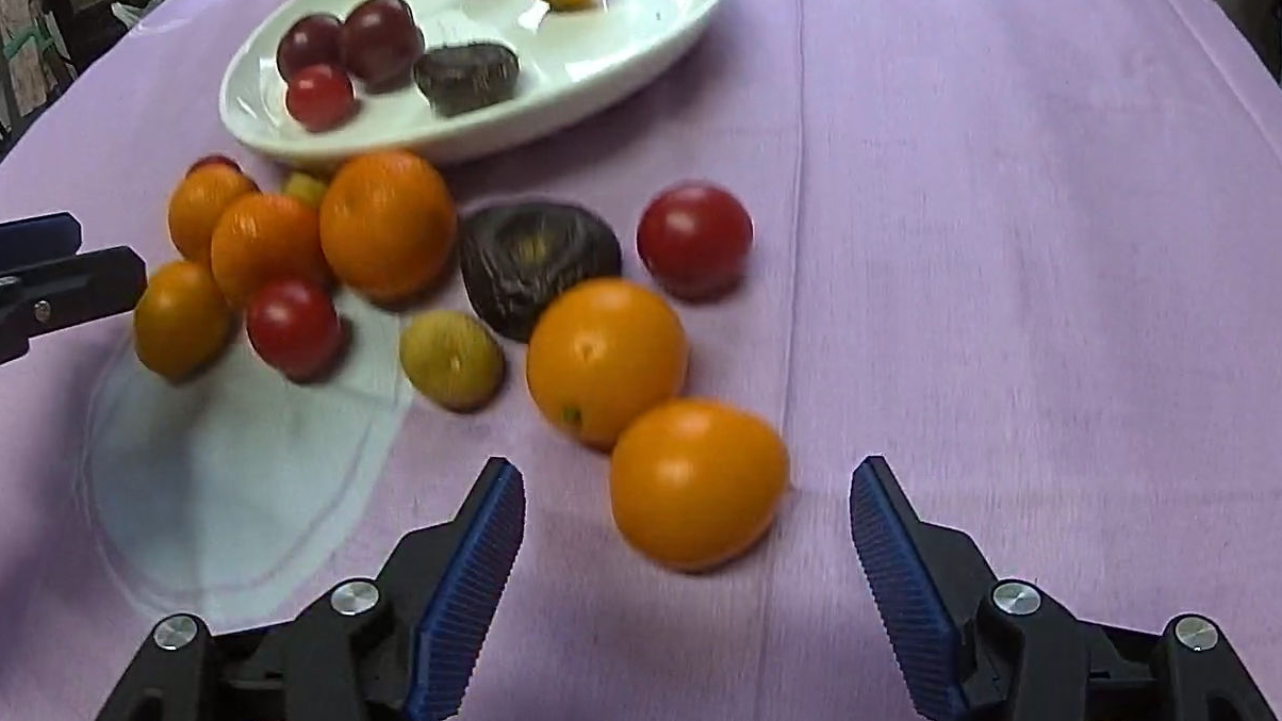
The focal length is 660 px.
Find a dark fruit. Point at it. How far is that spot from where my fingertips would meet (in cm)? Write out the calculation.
Where the fingertips would meet: at (695, 483), depth ≈ 12.9 cm
Dark fruit: at (523, 252), depth ≈ 17.8 cm
Ahead = object depth - fingertip depth = 17.8 - 12.9 = 4.9 cm
Right of the fingertips ≈ -4.7 cm
Down from the fingertips ≈ -5.0 cm
Straight-line distance = √(ahead² + right² + down²) = √(4.9² + (-4.7)² + (-5.0)²) = 8.4 cm
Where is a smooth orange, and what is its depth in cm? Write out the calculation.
Pixel: (606, 353)
Opposite edges: (539, 407), (669, 305)
Apparent size = √((669 - 539)² + (407 - 305)²) = 165 px
Actual size ≈ 3.9 cm
Depth = focal length × actual size / apparent size = 660 × 3.9 / 165 = 15.6 cm
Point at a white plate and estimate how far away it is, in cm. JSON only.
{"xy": [570, 46], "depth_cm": 27.9}
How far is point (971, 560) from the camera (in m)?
0.085
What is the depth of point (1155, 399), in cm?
14.9
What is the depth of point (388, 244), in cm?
17.7
